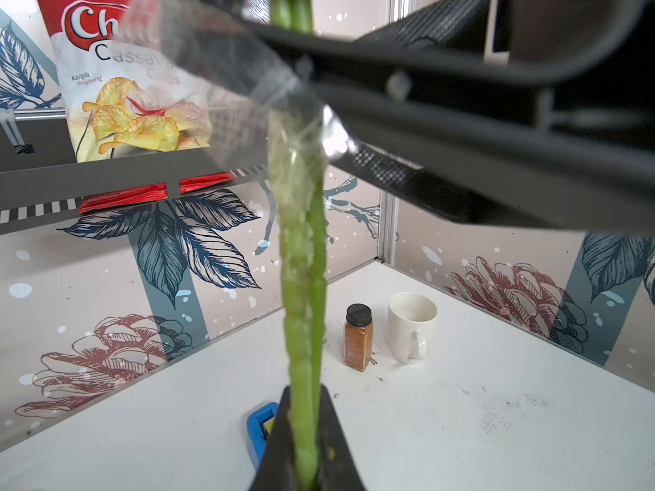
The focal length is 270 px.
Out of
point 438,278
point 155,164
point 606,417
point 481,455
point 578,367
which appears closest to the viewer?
point 155,164

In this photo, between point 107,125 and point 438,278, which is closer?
point 107,125

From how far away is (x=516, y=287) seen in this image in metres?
0.66

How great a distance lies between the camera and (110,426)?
407 mm

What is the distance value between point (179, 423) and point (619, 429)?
640 mm

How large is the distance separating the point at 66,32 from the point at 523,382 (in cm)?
79.2

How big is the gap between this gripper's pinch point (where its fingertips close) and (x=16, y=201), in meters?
0.34

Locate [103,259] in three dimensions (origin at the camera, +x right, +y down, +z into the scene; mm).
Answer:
(-378, 22, 434)

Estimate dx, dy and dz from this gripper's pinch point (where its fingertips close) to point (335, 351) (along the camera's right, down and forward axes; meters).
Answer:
(0.022, 0.146, 0.453)

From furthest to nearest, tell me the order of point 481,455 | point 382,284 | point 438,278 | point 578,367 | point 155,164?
1. point 438,278
2. point 382,284
3. point 578,367
4. point 481,455
5. point 155,164

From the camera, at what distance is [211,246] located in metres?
0.55

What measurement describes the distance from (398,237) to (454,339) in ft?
1.18

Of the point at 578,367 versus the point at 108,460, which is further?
the point at 578,367

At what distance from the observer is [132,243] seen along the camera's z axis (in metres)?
0.46

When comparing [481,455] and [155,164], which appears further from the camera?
[481,455]

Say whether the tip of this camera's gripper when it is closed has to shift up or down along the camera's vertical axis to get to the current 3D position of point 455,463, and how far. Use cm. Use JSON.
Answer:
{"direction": "down", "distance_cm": 21.9}

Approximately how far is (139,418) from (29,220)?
32.8cm

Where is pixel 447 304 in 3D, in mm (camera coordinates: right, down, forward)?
(277, 129, 678)

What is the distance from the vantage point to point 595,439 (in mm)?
419

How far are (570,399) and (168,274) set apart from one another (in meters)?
0.71

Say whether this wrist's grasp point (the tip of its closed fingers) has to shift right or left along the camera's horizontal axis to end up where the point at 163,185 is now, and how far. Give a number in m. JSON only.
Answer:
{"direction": "left", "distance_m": 0.196}

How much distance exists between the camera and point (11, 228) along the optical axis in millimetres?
246

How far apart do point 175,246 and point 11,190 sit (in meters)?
0.28

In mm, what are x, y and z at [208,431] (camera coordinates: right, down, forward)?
(-180, 263, 407)

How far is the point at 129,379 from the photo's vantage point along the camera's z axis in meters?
0.51

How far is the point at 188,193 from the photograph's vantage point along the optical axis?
0.35 m

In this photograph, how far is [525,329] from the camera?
677 millimetres
